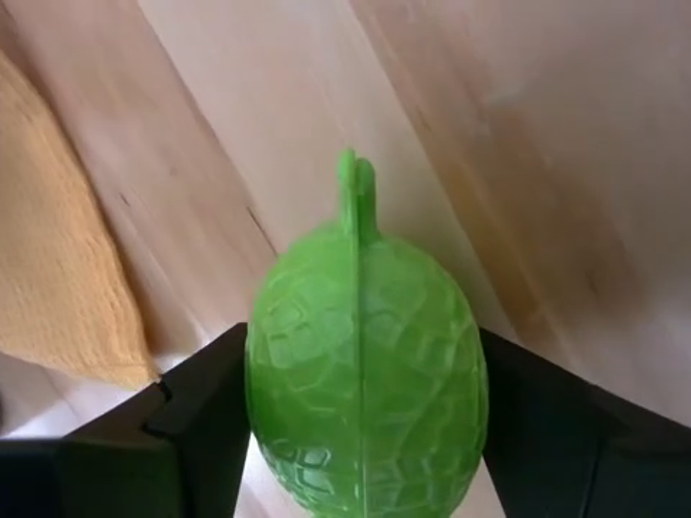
Question: Tell me whether the spot at pixel 386,407 is closer to the camera than the spot at pixel 10,242. Return a boolean.
Answer: True

Question: distance from camera to the spot at pixel 661,20 (inches)?
Answer: 3.3 inches

Question: Measured from the camera, is the spot at pixel 326,324 farther than the spot at pixel 150,167? Return a boolean.
Answer: False

Question: What's the depth to the spot at pixel 187,415 (inches)?
Answer: 2.5 inches

Question: How far apart, point to point, are the spot at pixel 10,242 and the spot at pixel 326,324 (inches)?
Answer: 5.1 inches

Question: If I'm looking through this camera, how far away is the spot at pixel 251,229 (inches)?
Answer: 5.0 inches

Question: Tell me how far it is between the spot at pixel 150,167 and the spot at pixel 661,20. Give it in inches.
Answer: 4.7 inches

